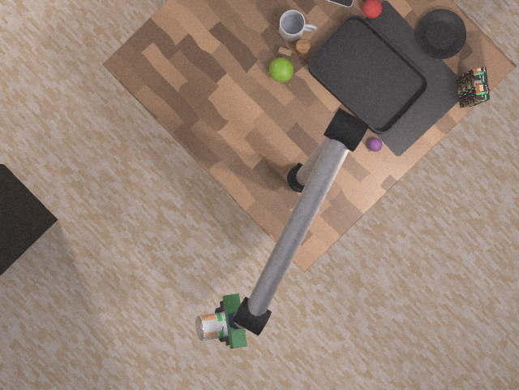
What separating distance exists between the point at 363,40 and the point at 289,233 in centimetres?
87.5

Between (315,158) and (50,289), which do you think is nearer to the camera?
(315,158)

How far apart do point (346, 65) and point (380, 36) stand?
127 mm

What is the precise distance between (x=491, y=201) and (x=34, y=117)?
1.773m

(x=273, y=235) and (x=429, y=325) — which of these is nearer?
(x=273, y=235)

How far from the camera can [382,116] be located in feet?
7.284

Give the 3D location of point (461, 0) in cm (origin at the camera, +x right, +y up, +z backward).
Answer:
(77.2, 74.1, -285.5)

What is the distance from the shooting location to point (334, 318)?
2863mm

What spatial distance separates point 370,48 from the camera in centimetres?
221.9

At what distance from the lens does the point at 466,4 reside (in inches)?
112.41

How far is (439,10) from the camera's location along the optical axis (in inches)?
86.90

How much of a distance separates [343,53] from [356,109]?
0.170 m

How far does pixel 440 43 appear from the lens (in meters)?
2.218

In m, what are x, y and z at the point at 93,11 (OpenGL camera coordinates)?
(-0.633, 0.698, -2.855)

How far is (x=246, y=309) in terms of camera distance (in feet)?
5.462

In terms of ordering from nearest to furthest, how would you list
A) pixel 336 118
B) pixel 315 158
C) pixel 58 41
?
pixel 336 118 → pixel 315 158 → pixel 58 41

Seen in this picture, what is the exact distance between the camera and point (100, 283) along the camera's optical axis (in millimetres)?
2862

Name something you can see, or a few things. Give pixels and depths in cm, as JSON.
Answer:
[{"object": "box", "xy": [473, 88], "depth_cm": 206.9}, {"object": "tray", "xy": [367, 74], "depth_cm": 221.9}]
